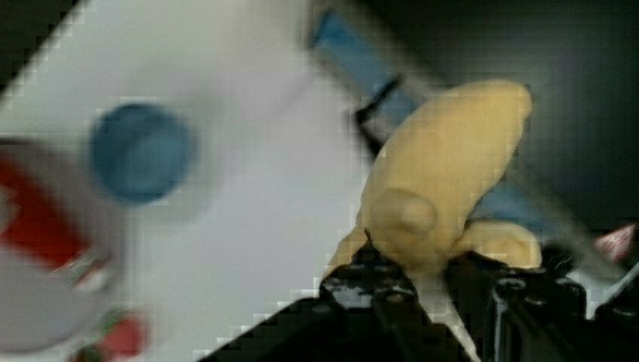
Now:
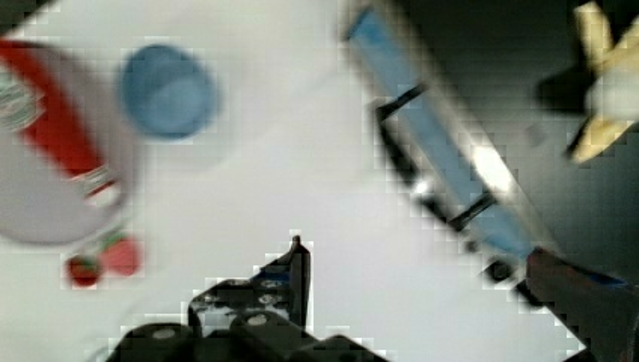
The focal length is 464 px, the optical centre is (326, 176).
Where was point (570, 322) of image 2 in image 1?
on the gripper
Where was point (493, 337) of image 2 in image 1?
hidden
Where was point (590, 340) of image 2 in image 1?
on the gripper
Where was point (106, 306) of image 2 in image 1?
out of view
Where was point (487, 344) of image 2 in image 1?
hidden
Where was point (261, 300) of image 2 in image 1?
on the gripper
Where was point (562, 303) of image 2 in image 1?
on the gripper
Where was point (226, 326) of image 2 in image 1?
on the gripper
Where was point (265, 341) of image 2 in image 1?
on the gripper
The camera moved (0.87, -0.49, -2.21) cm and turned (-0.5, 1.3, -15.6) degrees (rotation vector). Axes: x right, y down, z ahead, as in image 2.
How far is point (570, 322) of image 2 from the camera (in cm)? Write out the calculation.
Match in image 1: it moves with the camera, so can't triangulate
Estimated depth ≈ 14.0 cm
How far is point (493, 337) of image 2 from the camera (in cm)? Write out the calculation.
Match in image 1: hidden, so can't triangulate
Estimated depth ≈ 56.5 cm
